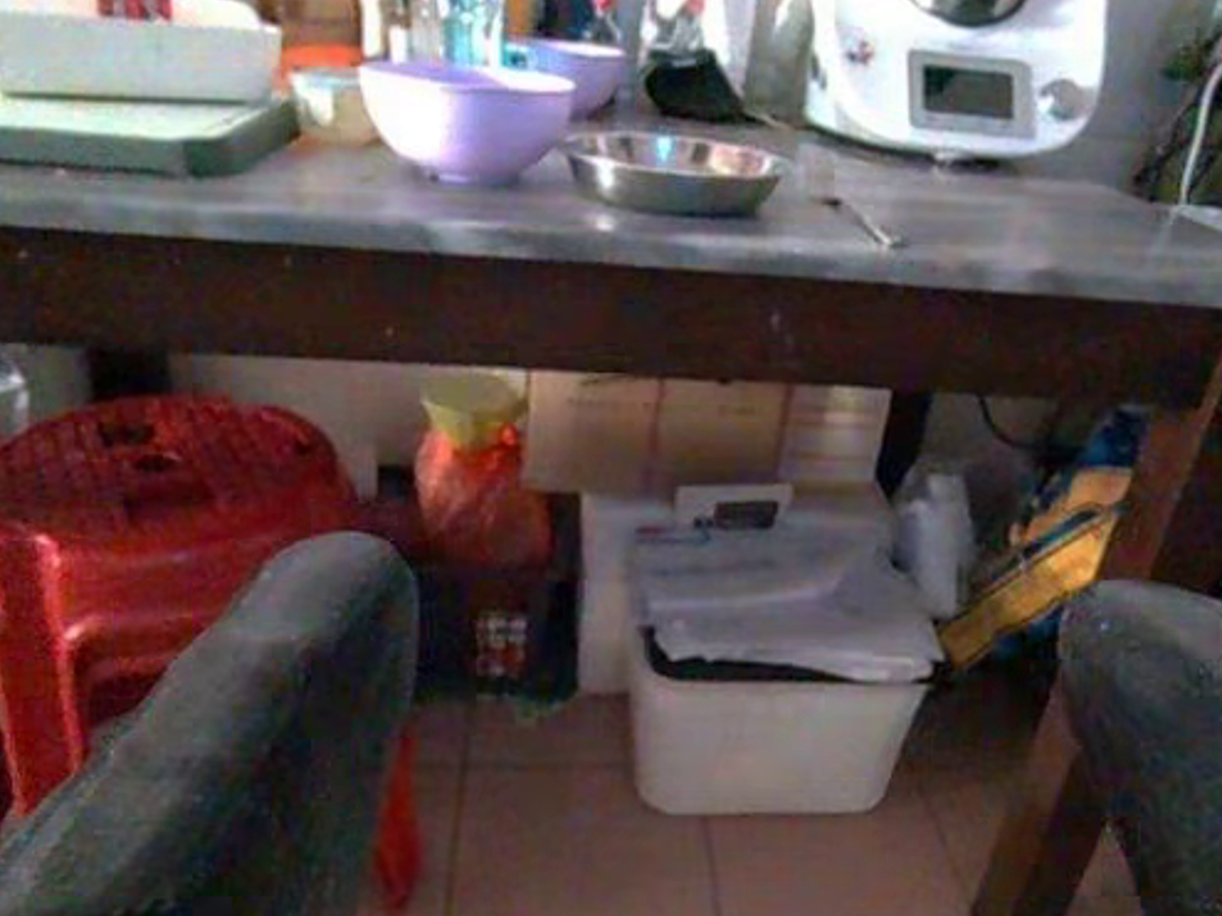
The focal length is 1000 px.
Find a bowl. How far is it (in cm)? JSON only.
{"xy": [465, 122], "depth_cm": 60.7}
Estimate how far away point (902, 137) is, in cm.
92.4
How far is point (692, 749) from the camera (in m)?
1.10
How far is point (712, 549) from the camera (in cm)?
114.3
